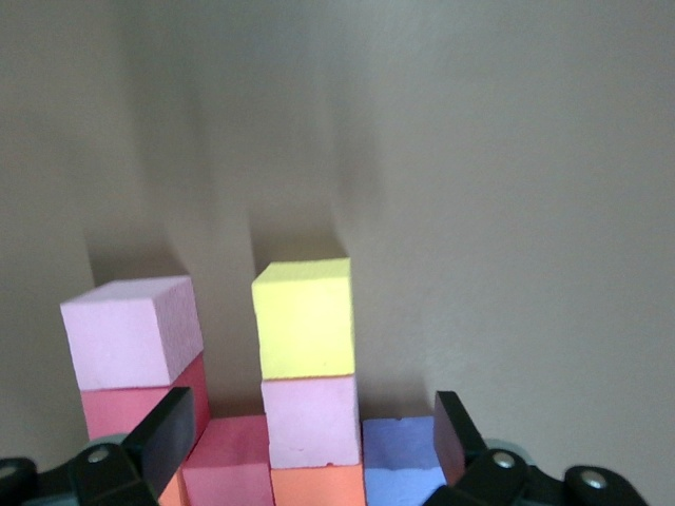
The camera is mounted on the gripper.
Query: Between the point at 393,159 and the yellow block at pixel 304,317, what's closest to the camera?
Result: yellow block at pixel 304,317
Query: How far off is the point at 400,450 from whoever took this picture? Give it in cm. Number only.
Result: 28
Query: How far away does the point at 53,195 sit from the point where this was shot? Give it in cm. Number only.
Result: 30
